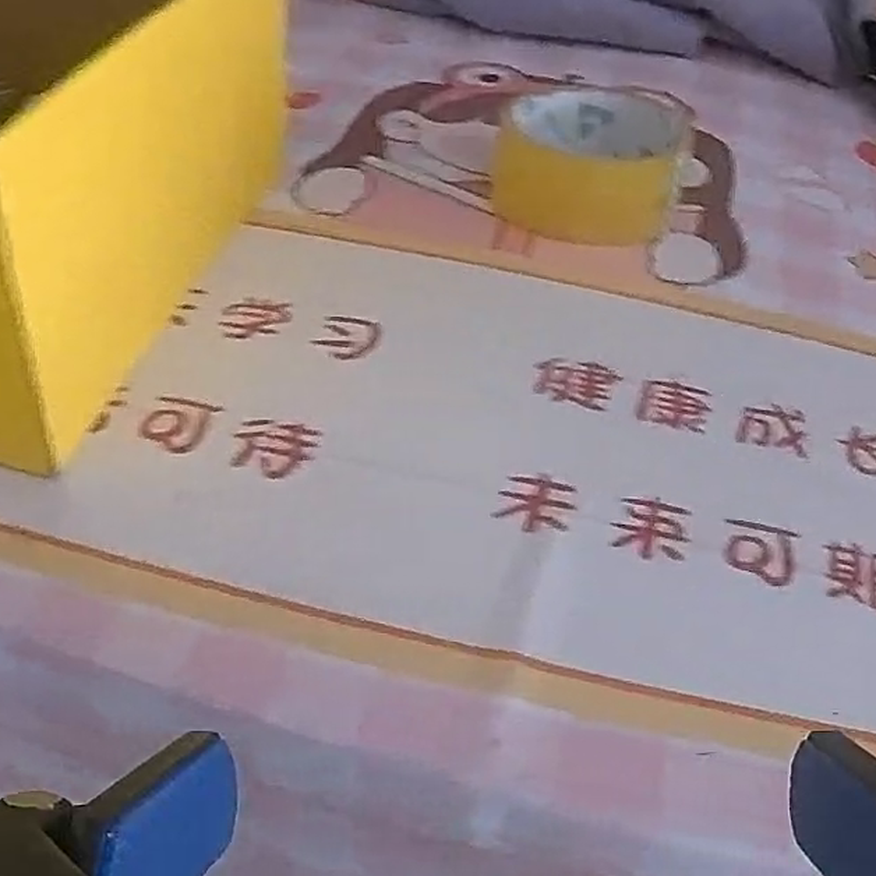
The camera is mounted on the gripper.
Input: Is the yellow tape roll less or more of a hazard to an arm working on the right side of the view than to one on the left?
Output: More.
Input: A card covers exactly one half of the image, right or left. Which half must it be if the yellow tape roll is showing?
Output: Left.
